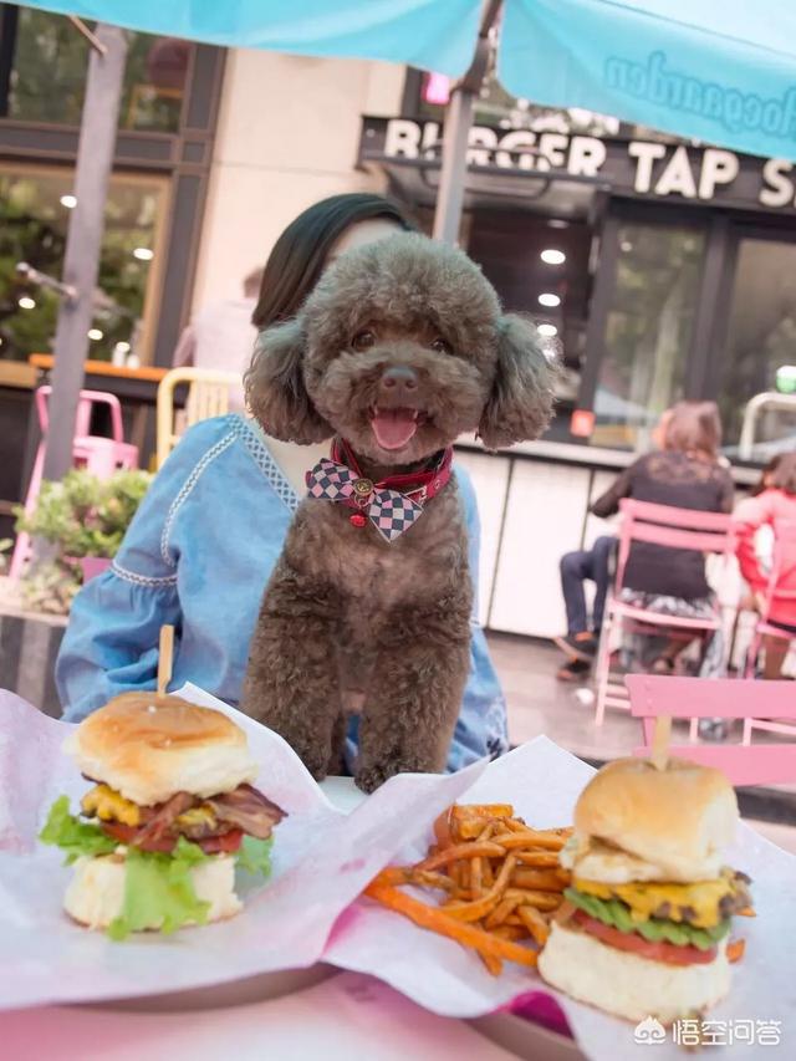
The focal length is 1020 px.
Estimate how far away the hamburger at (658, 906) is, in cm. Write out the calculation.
Opposite edges: (645, 758), (645, 1021)
Physical size ≈ 19.4 cm
Size in the image = 1021 − 758 = 263 px
Distance = focal length × physical size ÷ size in the image = 1020 × 19.4 ÷ 263 = 75.2 cm
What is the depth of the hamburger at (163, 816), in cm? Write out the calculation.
Opposite edges: (47, 814), (285, 814)
Physical size ≈ 18.9 cm
Size in the image = 285 − 47 = 238 px
Distance = focal length × physical size ÷ size in the image = 1020 × 18.9 ÷ 238 = 81.0 cm
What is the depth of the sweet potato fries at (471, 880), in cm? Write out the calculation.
Opposite edges: (379, 872), (535, 967)
Physical size ≈ 15.8 cm
Size in the image = √((535 − 379)² + (967 − 872)²) = 183 px
Distance = focal length × physical size ÷ size in the image = 1020 × 15.8 ÷ 183 = 88.1 cm
